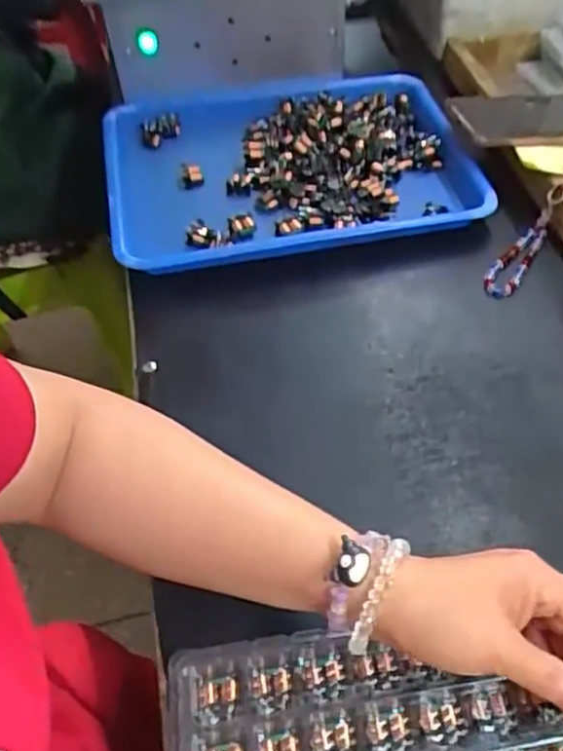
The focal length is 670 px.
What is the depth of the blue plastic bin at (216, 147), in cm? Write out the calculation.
Edges: (110, 239), (491, 184)
True span: about 37.0 cm
Span in the image = sqrt((491 - 110)^2 + (239 - 184)^2) = 385 px
Depth = focal length * true span / span in the image = 670 * 37.0 / 385 = 64.4 cm
